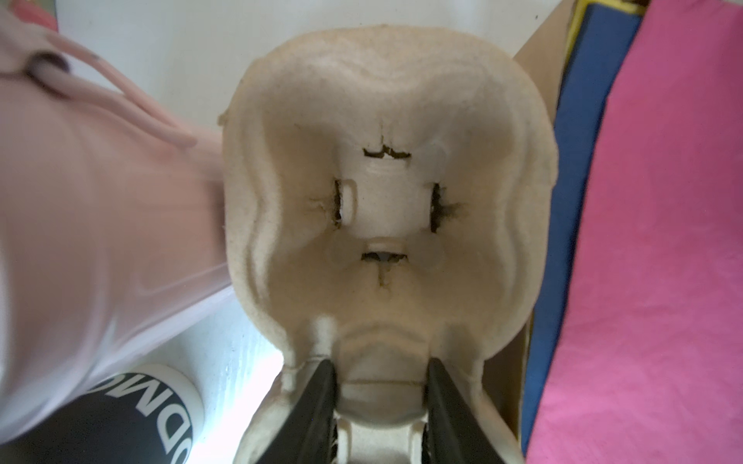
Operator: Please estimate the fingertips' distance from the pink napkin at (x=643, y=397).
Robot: Something like 10.4 centimeters.
